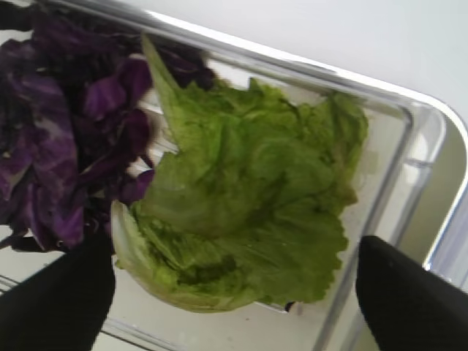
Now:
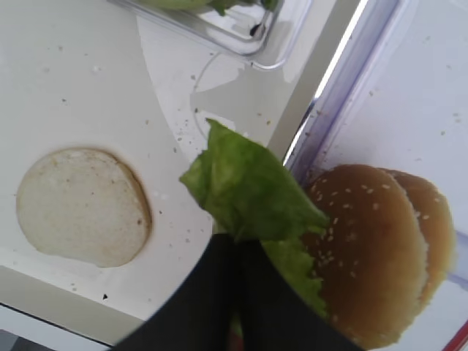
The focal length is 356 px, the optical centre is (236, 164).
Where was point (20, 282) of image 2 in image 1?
out of view
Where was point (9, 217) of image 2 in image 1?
out of view
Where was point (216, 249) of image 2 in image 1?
on the gripper
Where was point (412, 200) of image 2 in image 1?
out of view
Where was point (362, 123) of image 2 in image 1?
out of view
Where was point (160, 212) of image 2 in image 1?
out of view
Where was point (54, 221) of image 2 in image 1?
out of view
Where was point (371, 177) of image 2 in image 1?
out of view
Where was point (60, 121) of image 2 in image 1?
out of view
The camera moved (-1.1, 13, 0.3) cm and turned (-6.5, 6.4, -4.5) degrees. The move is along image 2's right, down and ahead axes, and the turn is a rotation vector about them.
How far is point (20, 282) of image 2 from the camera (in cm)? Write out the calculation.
Same point in image 1: out of view, so can't triangulate
Depth by eye ≈ 27.3 cm
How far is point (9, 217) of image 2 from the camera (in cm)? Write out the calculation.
Same point in image 1: out of view, so can't triangulate
Depth by eye ≈ 26.2 cm
